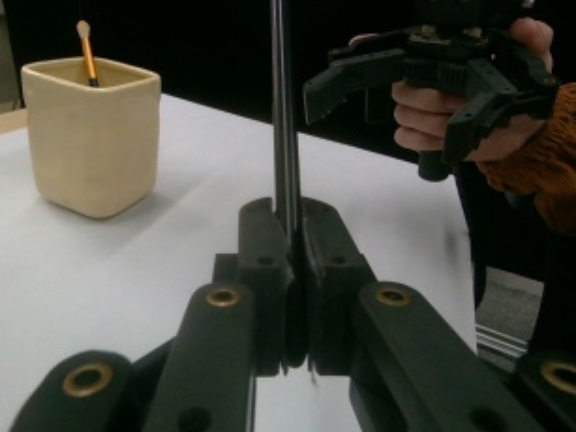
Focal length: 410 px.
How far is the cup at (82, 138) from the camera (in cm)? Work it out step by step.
Actual size ≈ 9.7 cm
Edge pixels: (29, 138), (156, 138)
Apparent size = 156 - 29 = 127 px
Depth = focal length × actual size / apparent size = 410 × 9.7 / 127 = 31.3 cm
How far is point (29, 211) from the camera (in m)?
0.332
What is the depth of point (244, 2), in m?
0.923
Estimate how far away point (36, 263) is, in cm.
28.0
